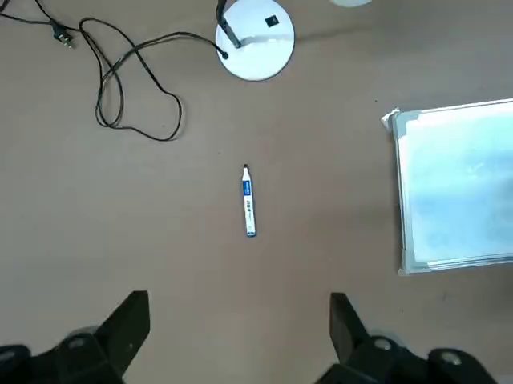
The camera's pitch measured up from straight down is 7°.
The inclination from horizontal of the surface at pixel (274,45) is 5°.
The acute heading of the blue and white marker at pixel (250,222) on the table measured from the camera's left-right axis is 85°.
